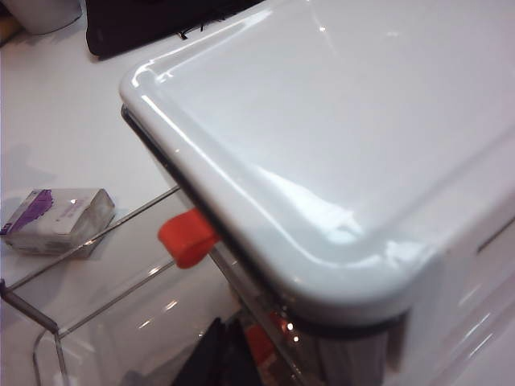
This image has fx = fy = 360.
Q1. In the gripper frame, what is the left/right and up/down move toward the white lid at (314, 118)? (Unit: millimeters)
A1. Right: 23 mm, up: 46 mm

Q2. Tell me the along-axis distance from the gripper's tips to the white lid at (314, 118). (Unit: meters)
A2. 0.036 m

